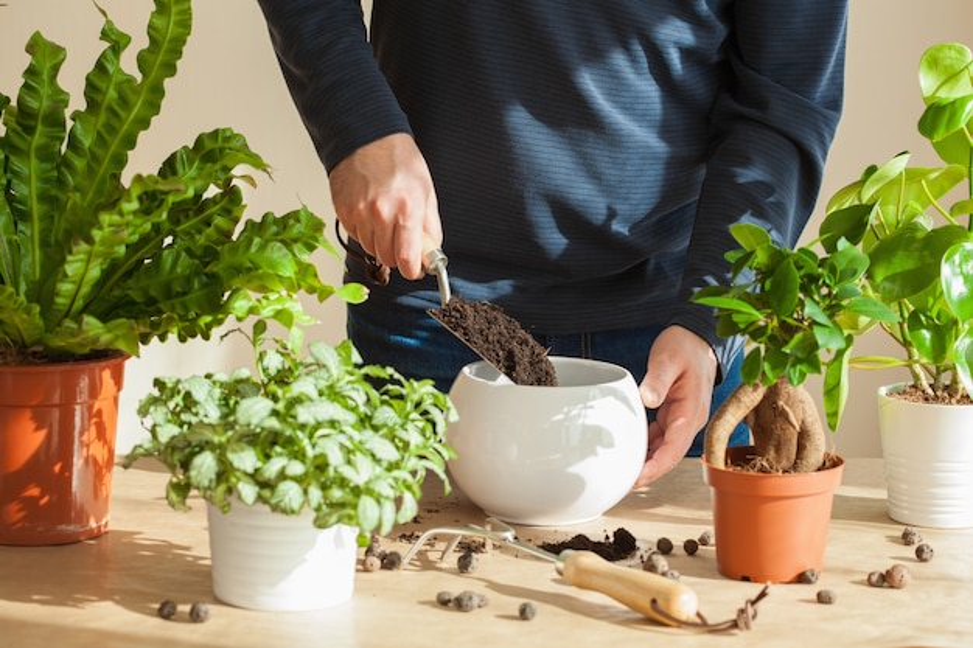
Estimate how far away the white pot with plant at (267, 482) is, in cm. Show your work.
Edges: (123, 463), (446, 463)
Actual span: about 27.5 cm
Span in the image = 446 - 123 = 323 px
Focal length: about 2460 px
Distance = focal length * actual span / span in the image = 2460 * 27.5 / 323 = 209.4 cm
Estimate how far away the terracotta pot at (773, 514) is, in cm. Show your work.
Edges: (703, 470), (843, 470)
Actual span: about 12.6 cm
Span in the image = 843 - 703 = 140 px
Distance = focal length * actual span / span in the image = 2460 * 12.6 / 140 = 221.4 cm
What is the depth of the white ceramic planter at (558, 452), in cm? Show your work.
Edges: (447, 442), (647, 442)
Actual span: about 18.9 cm
Span in the image = 647 - 447 = 200 px
Distance = focal length * actual span / span in the image = 2460 * 18.9 / 200 = 232.5 cm
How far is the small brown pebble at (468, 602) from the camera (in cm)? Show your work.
Edges: (454, 607), (485, 596)
Actual span: about 2.9 cm
Span in the image = sqrt((485 - 454)^2 + (607 - 596)^2) = 33 px
Distance = focal length * actual span / span in the image = 2460 * 2.9 / 33 = 216.2 cm
